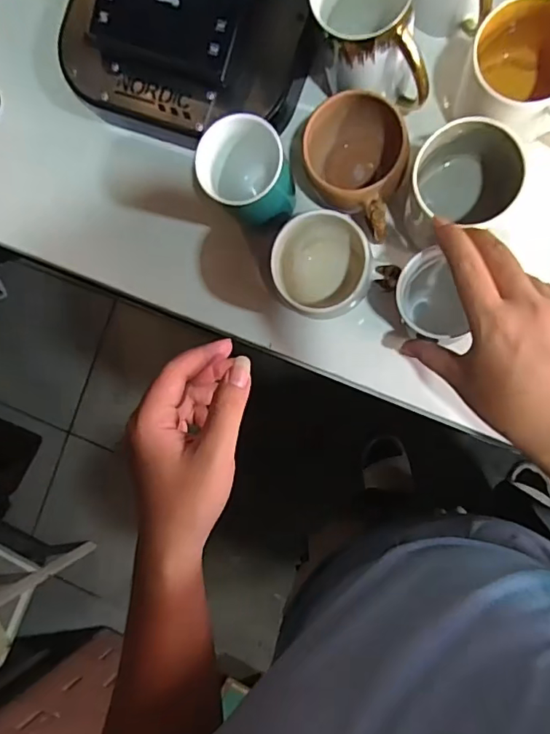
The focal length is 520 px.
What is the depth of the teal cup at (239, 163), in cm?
42.6
